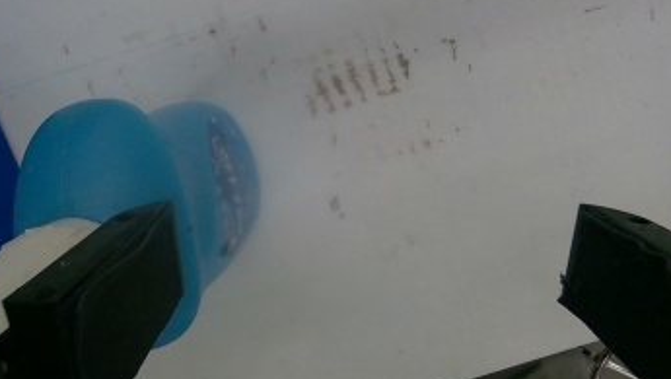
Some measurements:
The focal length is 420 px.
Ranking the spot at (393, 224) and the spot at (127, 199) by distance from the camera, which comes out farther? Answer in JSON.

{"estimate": "spot at (393, 224)"}

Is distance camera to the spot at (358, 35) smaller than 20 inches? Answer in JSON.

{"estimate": true}

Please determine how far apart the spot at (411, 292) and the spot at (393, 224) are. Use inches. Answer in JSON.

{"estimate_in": 2}

